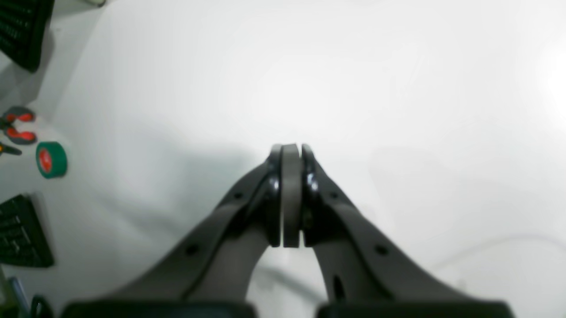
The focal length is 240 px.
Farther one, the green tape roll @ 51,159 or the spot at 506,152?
green tape roll @ 51,159

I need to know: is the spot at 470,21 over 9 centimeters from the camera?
Yes

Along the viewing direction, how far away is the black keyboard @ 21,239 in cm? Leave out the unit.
32.2

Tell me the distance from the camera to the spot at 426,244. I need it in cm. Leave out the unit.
18.5

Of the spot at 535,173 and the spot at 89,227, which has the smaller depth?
spot at 535,173

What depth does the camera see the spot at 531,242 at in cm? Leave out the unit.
15.8

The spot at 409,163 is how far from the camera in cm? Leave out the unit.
18.2

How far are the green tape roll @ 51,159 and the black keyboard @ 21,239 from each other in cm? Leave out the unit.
13.7

